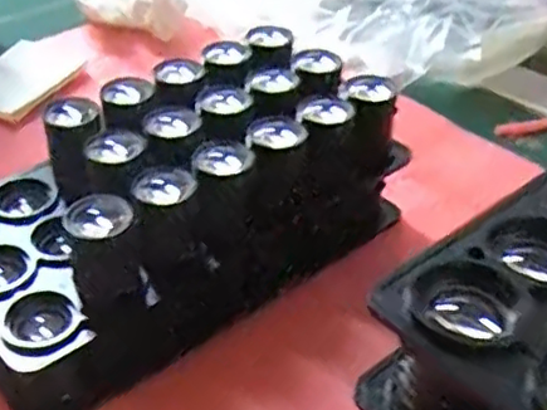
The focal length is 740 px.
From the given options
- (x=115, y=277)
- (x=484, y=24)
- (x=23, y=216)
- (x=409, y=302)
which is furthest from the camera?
(x=484, y=24)

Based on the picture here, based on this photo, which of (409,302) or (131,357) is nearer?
(409,302)

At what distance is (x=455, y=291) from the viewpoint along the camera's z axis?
17.6 cm

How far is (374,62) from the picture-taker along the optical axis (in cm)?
42.7

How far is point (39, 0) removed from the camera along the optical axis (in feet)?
1.932

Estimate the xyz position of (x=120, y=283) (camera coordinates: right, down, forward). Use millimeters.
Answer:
(-54, 27, 256)

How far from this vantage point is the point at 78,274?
0.260 m

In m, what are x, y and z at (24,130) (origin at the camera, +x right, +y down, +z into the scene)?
(-0.138, -0.042, 0.406)

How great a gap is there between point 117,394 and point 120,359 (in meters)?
0.013

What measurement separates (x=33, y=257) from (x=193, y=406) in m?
0.081

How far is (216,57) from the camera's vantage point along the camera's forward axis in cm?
33.4

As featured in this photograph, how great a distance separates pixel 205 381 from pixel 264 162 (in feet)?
0.277

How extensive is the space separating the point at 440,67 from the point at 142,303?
0.280 meters

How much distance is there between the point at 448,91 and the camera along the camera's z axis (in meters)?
0.469

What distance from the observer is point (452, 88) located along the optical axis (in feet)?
1.543

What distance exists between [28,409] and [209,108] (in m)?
0.132

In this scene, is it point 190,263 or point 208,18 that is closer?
point 190,263

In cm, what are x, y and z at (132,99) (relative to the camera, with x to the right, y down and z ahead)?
(-5.8, -4.3, 30.3)

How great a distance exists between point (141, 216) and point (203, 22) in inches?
11.04

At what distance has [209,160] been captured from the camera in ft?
0.884

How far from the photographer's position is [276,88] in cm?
31.6

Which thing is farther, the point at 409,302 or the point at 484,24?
the point at 484,24

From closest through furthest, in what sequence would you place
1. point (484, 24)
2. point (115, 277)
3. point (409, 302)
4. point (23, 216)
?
1. point (409, 302)
2. point (115, 277)
3. point (23, 216)
4. point (484, 24)
